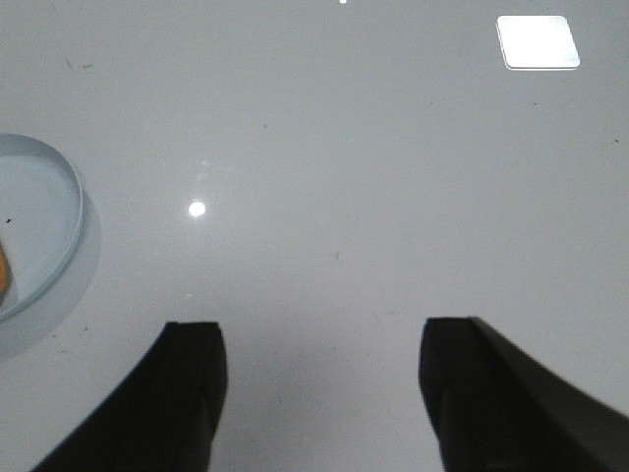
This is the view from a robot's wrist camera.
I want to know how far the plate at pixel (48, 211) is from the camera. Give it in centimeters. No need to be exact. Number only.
41
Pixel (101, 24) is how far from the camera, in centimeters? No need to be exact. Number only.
52
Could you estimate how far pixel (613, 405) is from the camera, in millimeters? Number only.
334
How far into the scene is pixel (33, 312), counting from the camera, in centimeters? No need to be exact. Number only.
37
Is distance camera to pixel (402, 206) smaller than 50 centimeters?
yes
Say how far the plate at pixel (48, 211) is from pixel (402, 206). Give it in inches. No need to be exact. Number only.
12
